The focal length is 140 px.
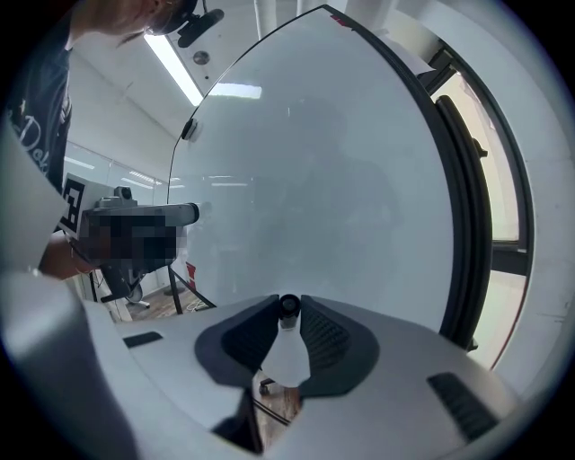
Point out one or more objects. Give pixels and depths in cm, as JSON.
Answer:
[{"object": "black cap", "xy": [288, 307], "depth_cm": 10.3}]

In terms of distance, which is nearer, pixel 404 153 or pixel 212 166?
pixel 404 153

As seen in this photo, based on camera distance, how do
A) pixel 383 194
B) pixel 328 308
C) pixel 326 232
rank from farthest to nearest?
pixel 326 232 > pixel 383 194 > pixel 328 308

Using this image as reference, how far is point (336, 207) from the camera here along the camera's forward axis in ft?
0.465

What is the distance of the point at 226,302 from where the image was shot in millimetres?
283

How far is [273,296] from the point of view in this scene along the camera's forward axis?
10.5 centimetres

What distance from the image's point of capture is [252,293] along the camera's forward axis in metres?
0.227

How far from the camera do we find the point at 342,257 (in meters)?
0.139

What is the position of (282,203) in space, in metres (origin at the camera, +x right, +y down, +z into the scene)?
(-0.008, -0.034, 0.184)

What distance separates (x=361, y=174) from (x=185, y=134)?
779 mm

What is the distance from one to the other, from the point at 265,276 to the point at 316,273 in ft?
0.293

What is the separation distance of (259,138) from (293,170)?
10.7 cm

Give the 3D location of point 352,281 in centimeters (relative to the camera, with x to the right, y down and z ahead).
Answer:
(6.9, 5.8, 13.2)

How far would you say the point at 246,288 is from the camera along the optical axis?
23.7cm

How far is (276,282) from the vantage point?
0.194 meters

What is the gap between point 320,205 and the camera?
153 mm

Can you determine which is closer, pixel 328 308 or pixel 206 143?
pixel 328 308

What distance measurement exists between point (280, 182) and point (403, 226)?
157 millimetres
